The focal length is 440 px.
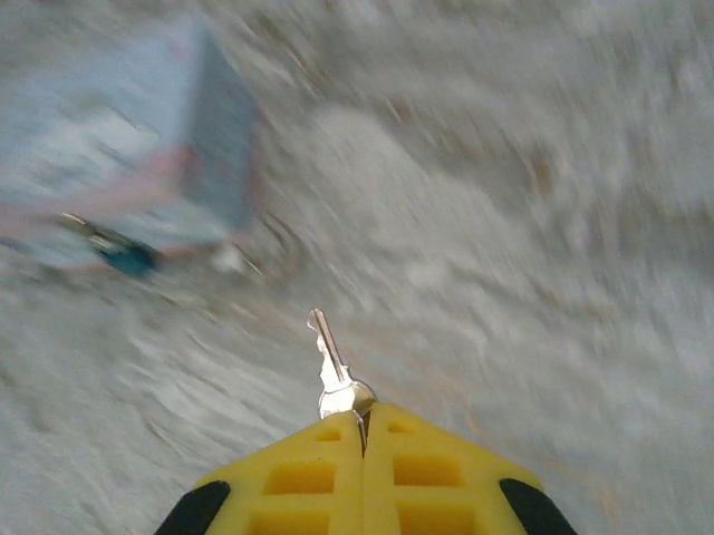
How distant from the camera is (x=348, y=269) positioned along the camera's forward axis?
257 mm

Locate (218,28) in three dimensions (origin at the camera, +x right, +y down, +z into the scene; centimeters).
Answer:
(-13.0, -22.2, 40.0)

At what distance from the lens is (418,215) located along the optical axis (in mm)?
256

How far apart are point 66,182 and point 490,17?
29.3 centimetres

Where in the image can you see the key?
(331,366)

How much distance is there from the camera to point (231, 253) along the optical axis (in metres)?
0.29

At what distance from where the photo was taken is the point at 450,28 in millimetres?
305

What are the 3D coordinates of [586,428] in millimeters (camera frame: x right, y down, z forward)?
(99, 70, 188)

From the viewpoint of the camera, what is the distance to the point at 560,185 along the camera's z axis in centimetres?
23.4

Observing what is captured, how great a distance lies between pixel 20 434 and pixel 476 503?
346 mm

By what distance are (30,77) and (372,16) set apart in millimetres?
407

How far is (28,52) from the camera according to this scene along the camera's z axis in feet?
1.67

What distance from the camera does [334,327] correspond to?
246mm

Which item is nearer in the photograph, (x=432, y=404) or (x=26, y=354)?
(x=432, y=404)

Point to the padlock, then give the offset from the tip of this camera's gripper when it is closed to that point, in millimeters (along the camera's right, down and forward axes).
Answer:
(128,256), offset (-156, -43, 199)

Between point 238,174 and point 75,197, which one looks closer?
point 75,197

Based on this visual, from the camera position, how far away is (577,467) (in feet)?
0.60

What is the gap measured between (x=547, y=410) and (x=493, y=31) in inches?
9.57

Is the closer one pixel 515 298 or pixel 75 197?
pixel 515 298
